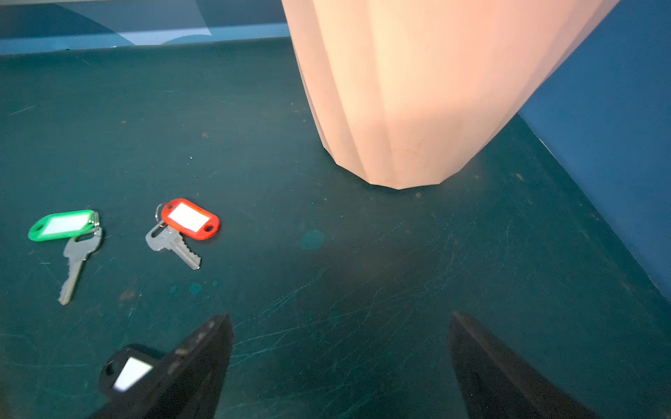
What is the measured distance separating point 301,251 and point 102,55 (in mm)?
426

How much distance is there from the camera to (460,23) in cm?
9.4

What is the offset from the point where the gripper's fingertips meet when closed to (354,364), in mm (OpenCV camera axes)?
(12, 40, 48)

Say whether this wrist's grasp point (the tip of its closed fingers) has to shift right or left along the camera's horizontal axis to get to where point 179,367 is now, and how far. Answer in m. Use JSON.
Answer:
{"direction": "left", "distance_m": 0.043}

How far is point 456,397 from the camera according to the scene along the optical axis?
0.135 metres

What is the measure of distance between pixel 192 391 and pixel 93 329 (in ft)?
0.457

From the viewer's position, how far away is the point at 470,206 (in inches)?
8.09

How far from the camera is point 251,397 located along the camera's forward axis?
0.441ft

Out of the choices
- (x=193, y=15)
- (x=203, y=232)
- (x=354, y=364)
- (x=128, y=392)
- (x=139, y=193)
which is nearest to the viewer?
(x=128, y=392)

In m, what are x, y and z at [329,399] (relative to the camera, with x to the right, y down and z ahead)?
(-0.002, 0.104, 0.134)

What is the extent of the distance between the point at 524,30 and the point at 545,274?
0.161 meters

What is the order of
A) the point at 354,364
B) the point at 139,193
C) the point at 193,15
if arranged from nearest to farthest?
the point at 354,364 → the point at 139,193 → the point at 193,15

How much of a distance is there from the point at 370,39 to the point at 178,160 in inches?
8.56

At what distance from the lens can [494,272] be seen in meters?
0.175

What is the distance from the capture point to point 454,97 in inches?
4.81

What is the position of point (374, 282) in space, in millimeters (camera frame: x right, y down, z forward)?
(29, 53, 170)

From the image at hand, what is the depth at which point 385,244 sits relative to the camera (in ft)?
0.611

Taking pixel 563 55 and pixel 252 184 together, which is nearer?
pixel 563 55

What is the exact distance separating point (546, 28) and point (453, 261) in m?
0.136

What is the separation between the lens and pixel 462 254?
18.3 centimetres

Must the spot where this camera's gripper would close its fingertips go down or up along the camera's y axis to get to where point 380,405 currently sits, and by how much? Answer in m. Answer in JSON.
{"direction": "down", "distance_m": 0.056}

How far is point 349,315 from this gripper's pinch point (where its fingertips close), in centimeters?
6.7

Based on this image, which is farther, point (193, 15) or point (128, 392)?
point (193, 15)

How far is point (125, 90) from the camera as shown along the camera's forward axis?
0.300 metres

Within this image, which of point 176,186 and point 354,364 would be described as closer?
point 354,364

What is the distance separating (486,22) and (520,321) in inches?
6.62

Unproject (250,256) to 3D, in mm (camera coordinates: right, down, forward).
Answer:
(-64, 37, 181)
